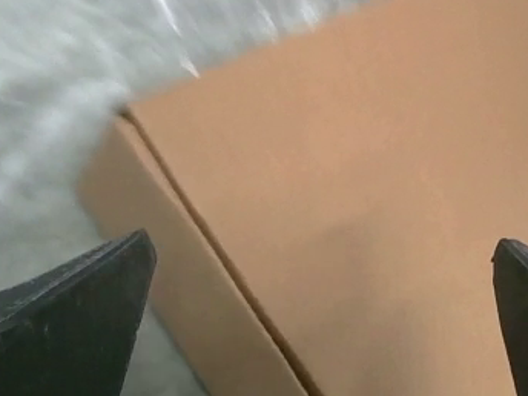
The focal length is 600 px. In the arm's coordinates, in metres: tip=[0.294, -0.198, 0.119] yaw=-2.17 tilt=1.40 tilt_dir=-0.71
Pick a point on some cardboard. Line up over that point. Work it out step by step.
Cardboard: at (326, 189)
Going straight down, the gripper lands at: (242, 295)
Offset right in the picture ≈ 0.024 m
Offset up in the picture ≈ 0.041 m
Picture right, in the arm's axes = (cos(yaw), sin(yaw)) = (cos(-2.17), sin(-2.17)) = (-0.564, -0.826)
Picture up, in the arm's axes = (-sin(yaw), cos(yaw)) = (0.826, -0.564)
Move = offset right × picture right + offset up × picture up = 0.024 × (-0.564, -0.826) + 0.041 × (0.826, -0.564) = (0.020, -0.043) m
Target = tip + move = (0.294, -0.198) + (0.020, -0.043) = (0.314, -0.241) m
Distance to move = √(0.020² + (-0.043)²) = 0.047 m
Already lined up (within 0.02 m)? 0.047 ≥ 0.02, so no
